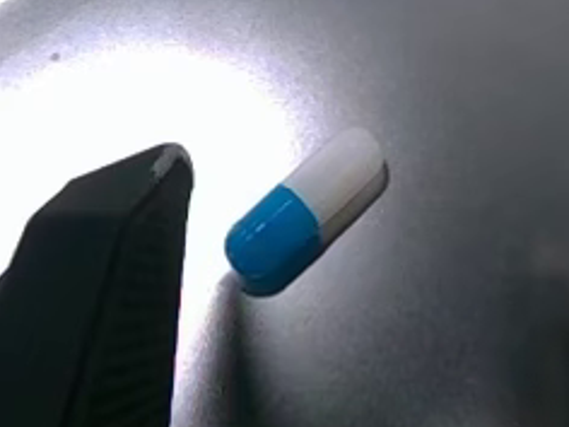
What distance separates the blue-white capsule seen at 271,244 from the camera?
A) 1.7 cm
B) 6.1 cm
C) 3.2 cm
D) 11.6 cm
D
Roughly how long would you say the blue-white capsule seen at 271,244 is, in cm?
2.4 cm.
